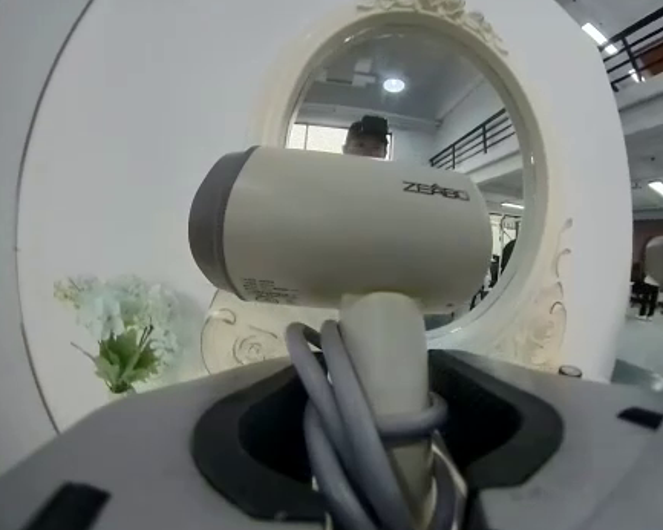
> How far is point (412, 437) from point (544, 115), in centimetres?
55.4
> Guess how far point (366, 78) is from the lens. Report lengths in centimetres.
31.1
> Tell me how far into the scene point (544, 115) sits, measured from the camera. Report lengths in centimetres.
27.3
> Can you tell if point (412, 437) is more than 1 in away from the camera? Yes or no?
Yes.
